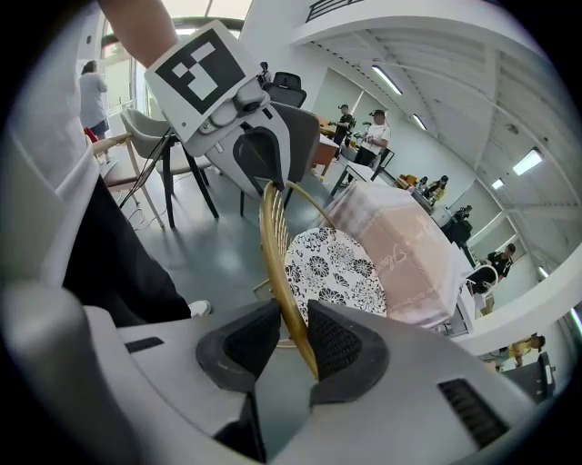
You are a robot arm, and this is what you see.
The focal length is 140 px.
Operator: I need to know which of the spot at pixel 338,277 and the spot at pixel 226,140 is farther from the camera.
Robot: the spot at pixel 338,277
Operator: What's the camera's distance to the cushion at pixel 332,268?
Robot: 0.450 m
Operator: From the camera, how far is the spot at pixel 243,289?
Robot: 0.733 m
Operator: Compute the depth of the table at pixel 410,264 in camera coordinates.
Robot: 0.361 m
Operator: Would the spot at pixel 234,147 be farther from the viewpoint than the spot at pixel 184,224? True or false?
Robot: false
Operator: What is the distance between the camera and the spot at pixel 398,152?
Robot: 3.983 m
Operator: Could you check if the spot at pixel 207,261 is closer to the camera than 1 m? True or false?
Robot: true
